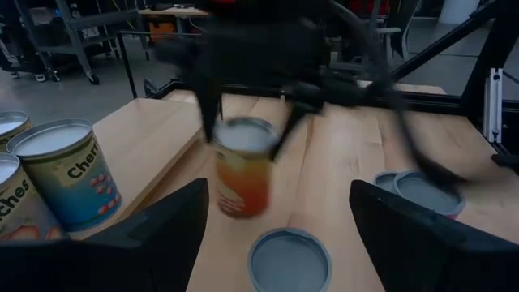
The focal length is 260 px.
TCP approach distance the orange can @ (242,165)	14.0 cm
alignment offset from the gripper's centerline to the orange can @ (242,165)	2.9 cm left; 4.8 cm down
